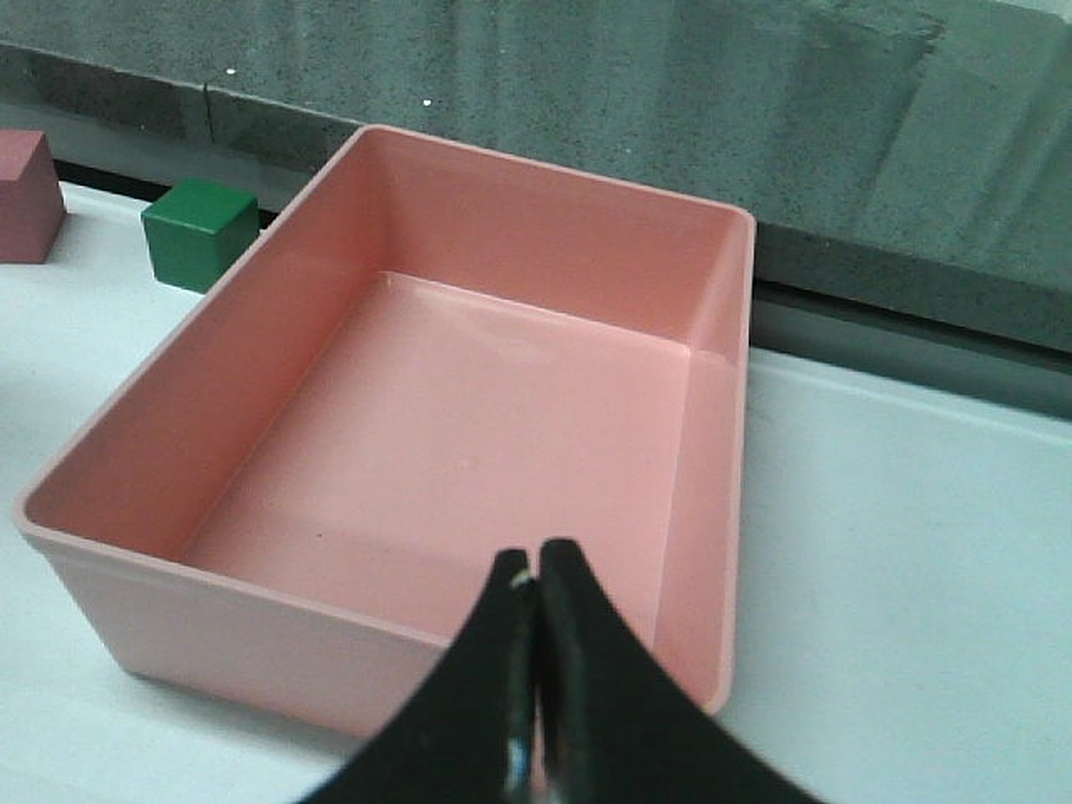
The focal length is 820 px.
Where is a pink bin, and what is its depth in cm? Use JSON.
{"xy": [474, 352], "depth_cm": 50.8}
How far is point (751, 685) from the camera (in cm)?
37.1
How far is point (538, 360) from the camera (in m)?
0.511
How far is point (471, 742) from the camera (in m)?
0.068
